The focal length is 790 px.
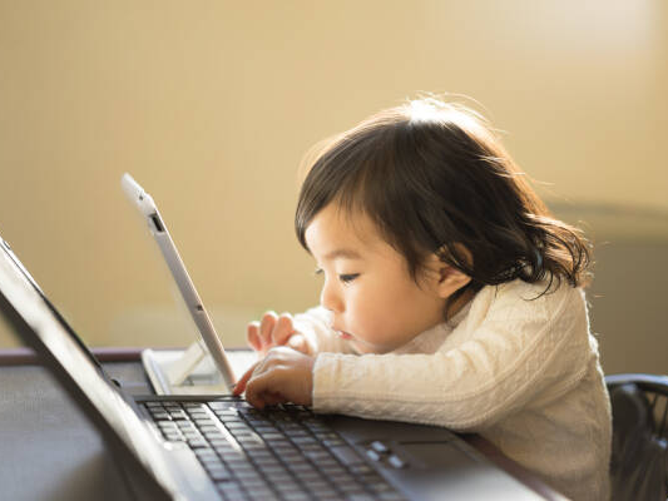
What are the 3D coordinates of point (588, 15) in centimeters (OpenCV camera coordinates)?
(70, -64, 214)

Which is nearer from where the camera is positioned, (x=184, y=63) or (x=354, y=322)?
(x=354, y=322)

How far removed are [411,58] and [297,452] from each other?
5.19 ft

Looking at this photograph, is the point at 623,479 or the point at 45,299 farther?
the point at 623,479

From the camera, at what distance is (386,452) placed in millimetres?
575

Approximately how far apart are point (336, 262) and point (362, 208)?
0.21 ft

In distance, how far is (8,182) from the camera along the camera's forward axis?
1756 mm

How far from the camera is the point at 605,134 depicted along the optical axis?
2.19m

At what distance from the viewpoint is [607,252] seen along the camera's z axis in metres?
2.15

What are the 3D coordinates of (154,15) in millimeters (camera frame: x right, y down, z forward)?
(-406, -533, 1792)

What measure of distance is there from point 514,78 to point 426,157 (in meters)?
1.39

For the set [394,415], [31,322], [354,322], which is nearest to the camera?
[31,322]

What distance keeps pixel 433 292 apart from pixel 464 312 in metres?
0.04

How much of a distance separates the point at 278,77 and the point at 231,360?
103 cm

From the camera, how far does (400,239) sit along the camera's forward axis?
2.65ft

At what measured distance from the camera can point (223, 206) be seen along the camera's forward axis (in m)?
1.92

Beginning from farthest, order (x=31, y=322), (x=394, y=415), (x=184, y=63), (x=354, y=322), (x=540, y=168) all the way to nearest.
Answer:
1. (x=540, y=168)
2. (x=184, y=63)
3. (x=354, y=322)
4. (x=394, y=415)
5. (x=31, y=322)

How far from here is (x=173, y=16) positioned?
1.80m

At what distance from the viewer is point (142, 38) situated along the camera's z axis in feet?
5.88

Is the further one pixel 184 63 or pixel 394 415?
pixel 184 63

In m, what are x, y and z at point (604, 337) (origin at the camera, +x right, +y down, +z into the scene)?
(0.75, 0.24, 2.18)

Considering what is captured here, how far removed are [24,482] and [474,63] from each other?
1772mm

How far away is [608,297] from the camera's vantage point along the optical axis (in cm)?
217
